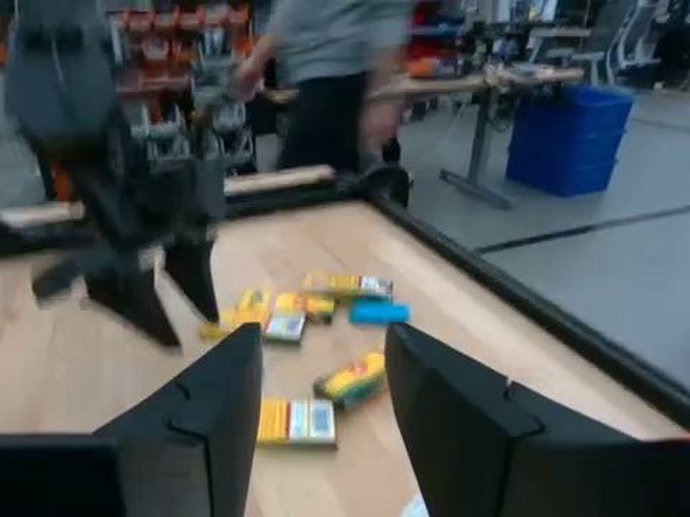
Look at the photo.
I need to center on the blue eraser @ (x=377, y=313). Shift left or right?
Right
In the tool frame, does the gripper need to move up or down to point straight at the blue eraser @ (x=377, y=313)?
Down
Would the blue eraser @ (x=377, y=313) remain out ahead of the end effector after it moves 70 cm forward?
Nope
